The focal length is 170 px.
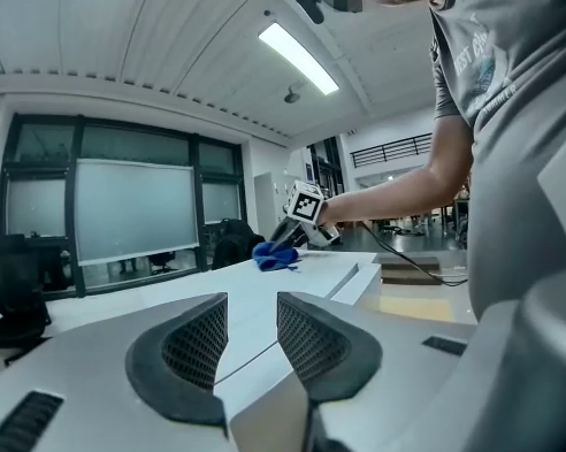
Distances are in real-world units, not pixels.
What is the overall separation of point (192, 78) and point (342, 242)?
4.465 meters

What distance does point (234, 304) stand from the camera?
0.237 meters

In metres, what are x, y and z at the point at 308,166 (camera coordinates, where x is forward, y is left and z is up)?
(4.685, -0.750, 1.651)

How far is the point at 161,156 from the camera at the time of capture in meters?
2.088

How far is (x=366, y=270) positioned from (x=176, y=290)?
14.10 inches

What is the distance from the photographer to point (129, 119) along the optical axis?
1.503 metres

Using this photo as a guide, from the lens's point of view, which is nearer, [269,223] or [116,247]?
[116,247]

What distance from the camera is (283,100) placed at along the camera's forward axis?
2.388 meters

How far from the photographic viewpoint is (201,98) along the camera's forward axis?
1.938m

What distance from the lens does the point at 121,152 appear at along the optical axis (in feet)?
5.277

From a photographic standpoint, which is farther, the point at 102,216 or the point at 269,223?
the point at 269,223

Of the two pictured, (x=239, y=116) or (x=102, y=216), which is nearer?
(x=102, y=216)

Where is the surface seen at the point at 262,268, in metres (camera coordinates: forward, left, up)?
(0.400, 0.045, -0.100)

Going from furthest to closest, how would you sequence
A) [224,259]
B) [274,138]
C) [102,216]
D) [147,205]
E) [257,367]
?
[274,138] → [147,205] → [102,216] → [224,259] → [257,367]

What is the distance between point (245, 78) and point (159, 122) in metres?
1.384

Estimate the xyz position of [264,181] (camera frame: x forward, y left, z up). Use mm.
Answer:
(2871, 313, 765)

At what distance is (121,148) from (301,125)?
3334 millimetres

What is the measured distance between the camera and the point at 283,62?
1587mm

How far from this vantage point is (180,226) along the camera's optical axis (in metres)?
2.303

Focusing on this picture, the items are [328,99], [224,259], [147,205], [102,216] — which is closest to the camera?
[224,259]

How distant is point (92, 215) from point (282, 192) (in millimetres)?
2821

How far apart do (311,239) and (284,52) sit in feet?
5.510

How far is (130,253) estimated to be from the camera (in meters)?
1.731
